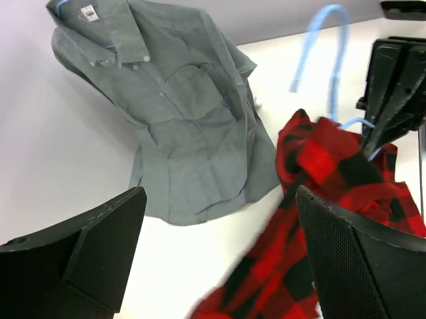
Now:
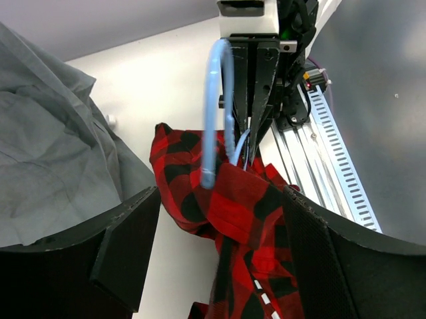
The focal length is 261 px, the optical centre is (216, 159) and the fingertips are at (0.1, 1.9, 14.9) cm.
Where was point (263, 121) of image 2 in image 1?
[394, 125]
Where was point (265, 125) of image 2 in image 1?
[397, 132]
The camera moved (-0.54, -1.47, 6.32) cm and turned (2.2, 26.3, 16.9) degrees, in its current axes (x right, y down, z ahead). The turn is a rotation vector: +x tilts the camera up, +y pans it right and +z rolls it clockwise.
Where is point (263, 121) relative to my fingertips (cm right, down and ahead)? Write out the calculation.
Match in image 1: (394, 125)
Lens distortion: too large to triangulate
Depth by eye ≈ 29.2 cm
Right of the camera = (x − centre x) × depth ÷ focal length = (263 − 216) × 29.2 ÷ 261 = 5.3 cm
Down from the camera = (y − centre y) × depth ÷ focal length = (121 − 159) × 29.2 ÷ 261 = -4.3 cm
From the fingertips = (right, down, depth) − fingertips = (5.3, -4.3, 29.2) − (0.1, 1.9, 14.9) = (5.2, -6.2, 14.3) cm
Between the fingers? no
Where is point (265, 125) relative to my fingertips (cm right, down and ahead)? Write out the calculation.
Match in image 1: (397, 132)
Lens distortion: too large to triangulate
Depth by eye ≈ 31.2 cm
Right of the camera = (x − centre x) × depth ÷ focal length = (265 − 216) × 31.2 ÷ 261 = 5.9 cm
Down from the camera = (y − centre y) × depth ÷ focal length = (125 − 159) × 31.2 ÷ 261 = -4.1 cm
From the fingertips = (right, down, depth) − fingertips = (5.9, -4.1, 31.2) − (0.1, 1.9, 14.9) = (5.8, -6.0, 16.3) cm
Between the fingers? no
